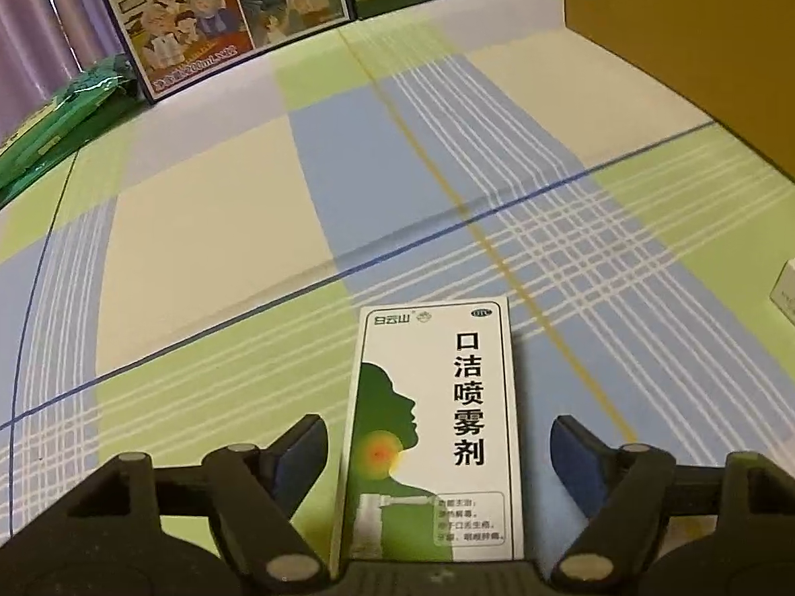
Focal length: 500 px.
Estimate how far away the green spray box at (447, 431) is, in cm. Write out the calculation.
Actual span ≈ 5.2 cm
Endpoints: (347, 436), (518, 428)
Span in pixels = √((518 − 347)² + (436 − 428)²) = 171 px
Distance = focal length × actual span ÷ span in pixels = 500 × 5.2 ÷ 171 = 15.2 cm
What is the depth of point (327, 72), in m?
0.377
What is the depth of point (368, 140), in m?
0.305
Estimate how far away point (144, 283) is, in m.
0.255
